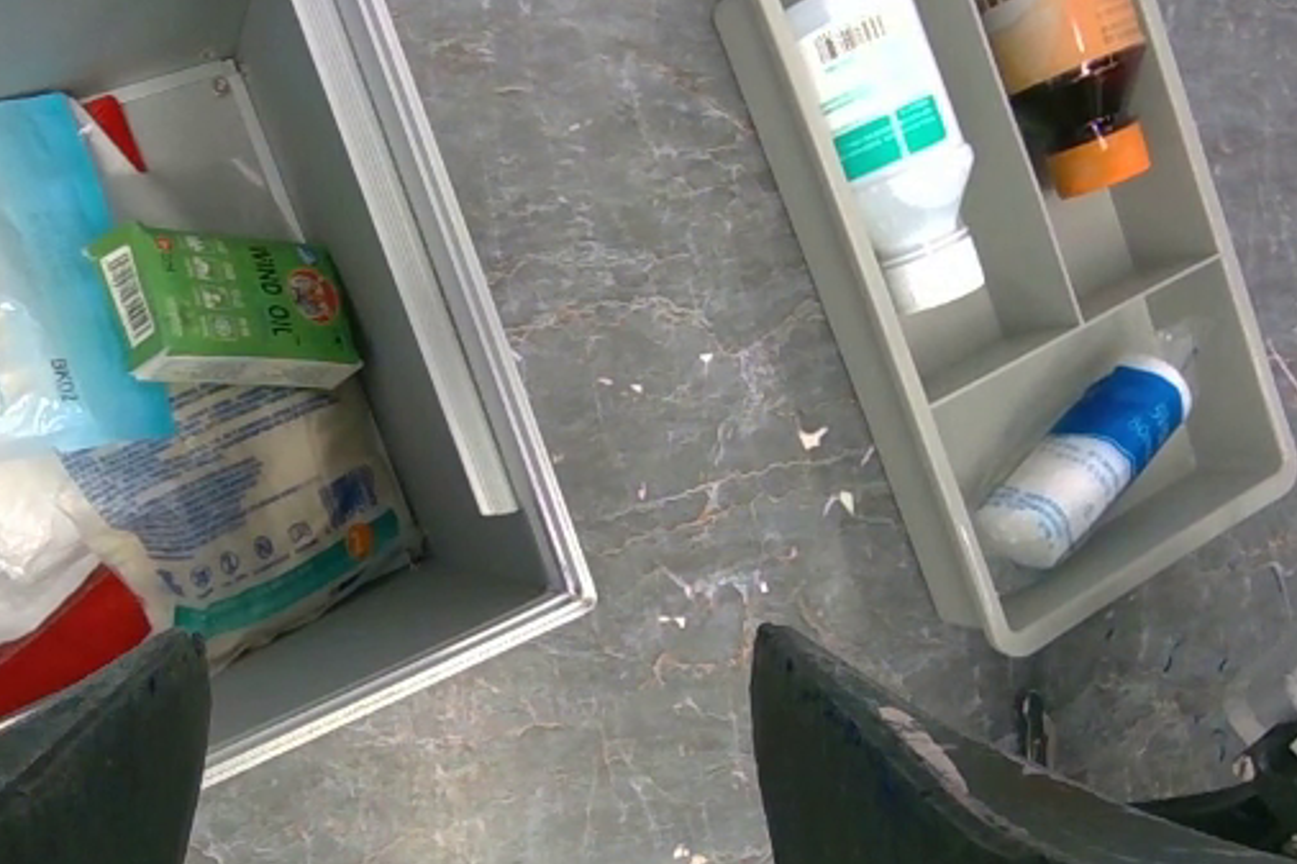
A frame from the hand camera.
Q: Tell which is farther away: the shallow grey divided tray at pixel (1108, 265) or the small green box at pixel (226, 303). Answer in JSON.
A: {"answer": "shallow grey divided tray"}
